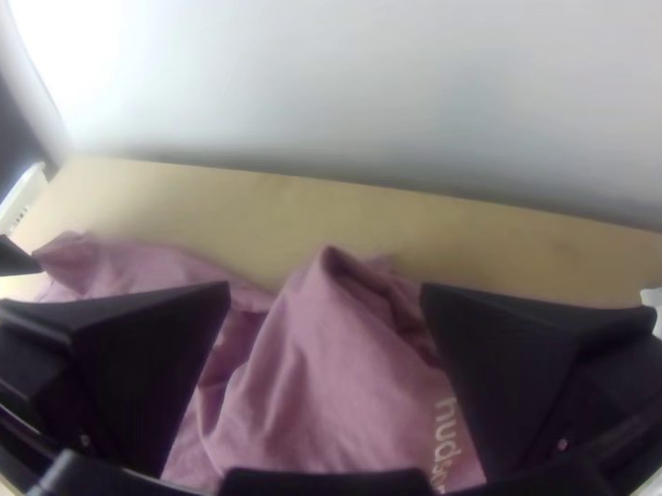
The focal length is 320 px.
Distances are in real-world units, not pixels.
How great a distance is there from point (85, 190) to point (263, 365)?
0.470m

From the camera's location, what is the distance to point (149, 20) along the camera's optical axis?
0.326 metres

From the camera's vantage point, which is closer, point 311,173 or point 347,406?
point 347,406

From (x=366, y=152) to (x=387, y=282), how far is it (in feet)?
0.812

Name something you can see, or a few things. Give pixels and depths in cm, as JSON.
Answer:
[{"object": "shirt", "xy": [327, 367], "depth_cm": 17.8}]

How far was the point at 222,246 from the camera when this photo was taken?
295mm

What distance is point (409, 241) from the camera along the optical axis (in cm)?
26.4

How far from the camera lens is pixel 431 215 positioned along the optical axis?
27.6cm

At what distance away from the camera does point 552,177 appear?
0.330m

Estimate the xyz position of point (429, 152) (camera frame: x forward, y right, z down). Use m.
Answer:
(0.377, 0.127, -0.119)

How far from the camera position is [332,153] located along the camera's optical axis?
0.436 m

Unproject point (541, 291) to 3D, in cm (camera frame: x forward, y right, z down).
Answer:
(21.2, 16.8, 4.0)

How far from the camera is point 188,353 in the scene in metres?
0.078

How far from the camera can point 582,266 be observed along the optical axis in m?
0.213

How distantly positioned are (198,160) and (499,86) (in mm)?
527

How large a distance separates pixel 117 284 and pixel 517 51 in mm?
487

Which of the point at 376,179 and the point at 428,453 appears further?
the point at 376,179

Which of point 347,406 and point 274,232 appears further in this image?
point 274,232
